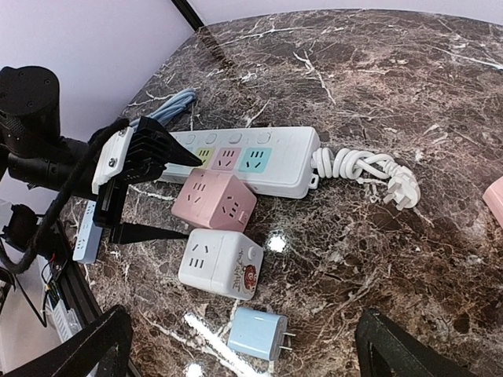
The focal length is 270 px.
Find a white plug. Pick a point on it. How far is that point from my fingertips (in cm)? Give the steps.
Where the fingertips would meet: at (245, 325), depth ≈ 9.4 cm
White plug: at (221, 261), depth ≈ 22.3 cm
Forward = object depth - fingertip depth = 22.3 - 9.4 = 12.9 cm
Right of the fingertips ≈ -2.0 cm
Down from the fingertips ≈ 0.9 cm
Distance = √(forward² + right² + down²) = √(12.9² + (-2.0)² + 0.9²) = 13.1 cm
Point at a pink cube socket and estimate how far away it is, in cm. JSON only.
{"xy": [214, 200], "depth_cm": 26.1}
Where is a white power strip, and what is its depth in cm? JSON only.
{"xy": [269, 159], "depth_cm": 29.2}
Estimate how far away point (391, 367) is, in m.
0.065
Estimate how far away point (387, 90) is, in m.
0.296
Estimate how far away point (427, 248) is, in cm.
19.5
